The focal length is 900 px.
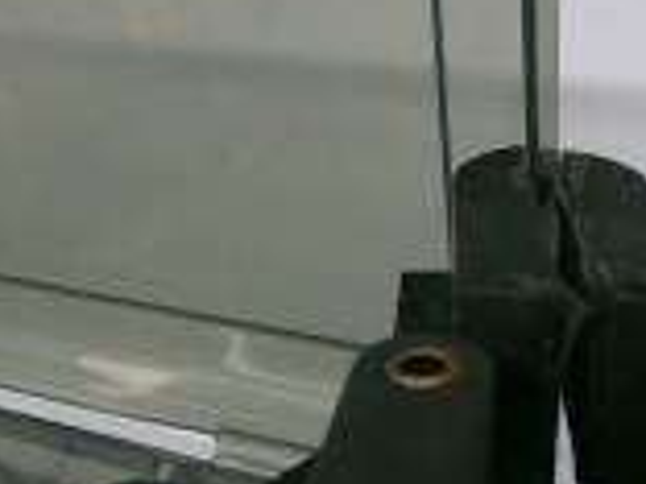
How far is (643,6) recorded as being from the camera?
0.753ft

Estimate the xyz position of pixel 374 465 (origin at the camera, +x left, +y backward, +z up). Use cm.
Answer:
(-0.4, -6.1, -1.5)

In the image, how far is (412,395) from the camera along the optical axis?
68 mm

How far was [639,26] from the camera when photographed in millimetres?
225

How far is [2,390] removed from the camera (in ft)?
0.510

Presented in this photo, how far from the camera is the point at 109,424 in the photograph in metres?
0.145

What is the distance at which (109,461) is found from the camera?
0.146 m

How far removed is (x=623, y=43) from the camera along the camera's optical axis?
0.223 m

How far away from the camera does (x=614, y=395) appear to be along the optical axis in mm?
76

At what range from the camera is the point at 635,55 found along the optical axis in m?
0.219
